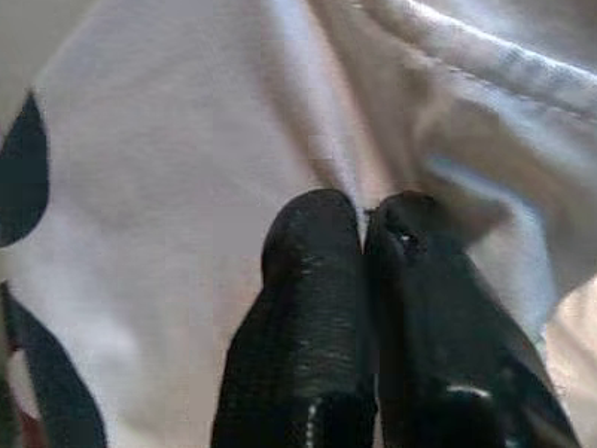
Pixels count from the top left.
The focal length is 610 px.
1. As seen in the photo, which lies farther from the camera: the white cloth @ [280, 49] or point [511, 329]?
The white cloth @ [280, 49]
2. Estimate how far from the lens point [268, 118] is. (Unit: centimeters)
About 10.9 cm
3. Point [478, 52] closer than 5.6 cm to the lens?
No
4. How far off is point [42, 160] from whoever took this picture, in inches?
About 5.6 in
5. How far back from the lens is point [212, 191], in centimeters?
About 11.9 cm
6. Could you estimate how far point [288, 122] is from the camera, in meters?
About 0.107 m
